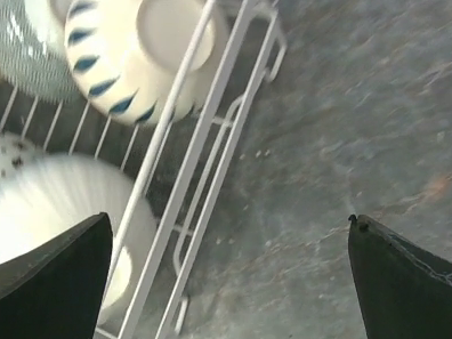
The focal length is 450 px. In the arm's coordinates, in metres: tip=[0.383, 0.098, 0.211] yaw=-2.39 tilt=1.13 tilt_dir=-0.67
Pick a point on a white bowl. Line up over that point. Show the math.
White bowl: at (40, 218)
Spot straight below the gripper: (309, 257)
Offset right in the image ≈ -0.130 m
Offset up in the image ≈ 0.016 m
Image right, in the arm's axes = (cos(yaw), sin(yaw)) = (cos(-2.39), sin(-2.39)) = (-0.731, -0.683)
Image up, in the arm's axes = (-sin(yaw), cos(yaw)) = (0.683, -0.731)
Move = offset right × image right + offset up × image up = -0.130 × (-0.731, -0.683) + 0.016 × (0.683, -0.731) = (0.106, 0.077) m
Target = tip + move = (0.383, 0.098) + (0.106, 0.077) = (0.489, 0.175) m
Length of the move = √(0.106² + 0.077²) = 0.131 m
Lined up to begin with (within 0.02 m)? 0.131 ≥ 0.02, so no
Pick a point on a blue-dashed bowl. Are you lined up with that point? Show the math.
Blue-dashed bowl: at (137, 41)
Spot straight below the gripper: (309, 257)
Offset right in the image ≈ -0.077 m
Offset up in the image ≈ 0.118 m
Image right, in the arm's axes = (cos(yaw), sin(yaw)) = (cos(-2.39), sin(-2.39)) = (-0.731, -0.683)
Image up, in the arm's axes = (-sin(yaw), cos(yaw)) = (0.683, -0.731)
Move = offset right × image right + offset up × image up = -0.077 × (-0.731, -0.683) + 0.118 × (0.683, -0.731) = (0.137, -0.034) m
Target = tip + move = (0.383, 0.098) + (0.137, -0.034) = (0.520, 0.064) m
Length of the move = √(0.137² + (-0.034)²) = 0.141 m
Lined up (within 0.02 m)? 0.141 ≥ 0.02, so no
